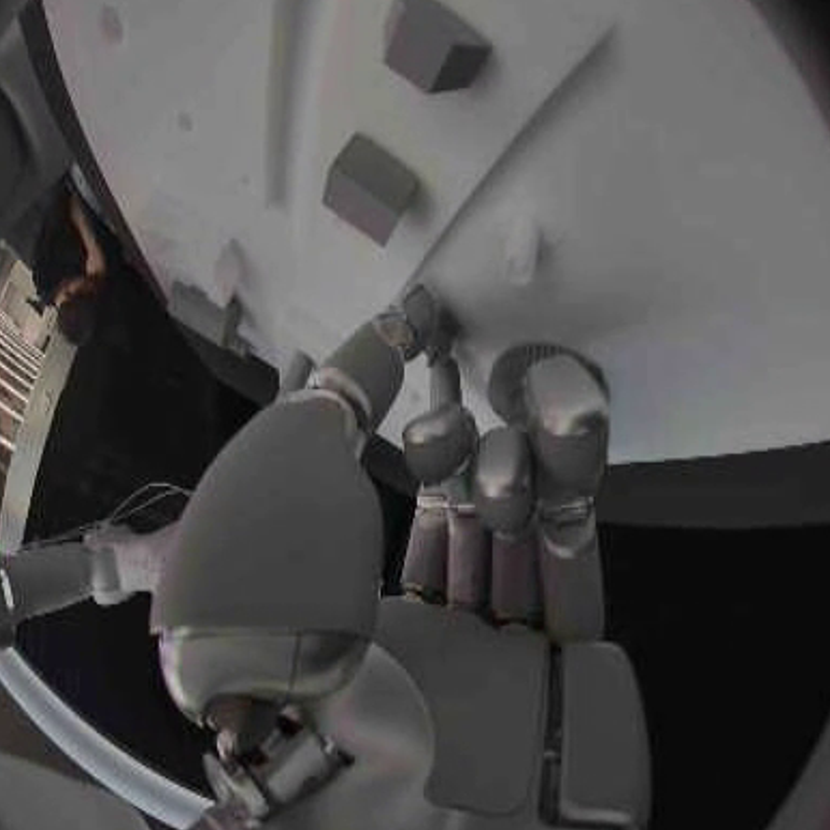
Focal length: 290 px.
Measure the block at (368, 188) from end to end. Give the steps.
Real span ≈ 1.9 cm
Edge pixels: (347, 219), (390, 157)
Span in the image = √((390 − 347)² + (219 − 157)²) = 75 px
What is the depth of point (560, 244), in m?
0.07
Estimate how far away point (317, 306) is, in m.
0.17
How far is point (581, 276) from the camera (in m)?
0.08
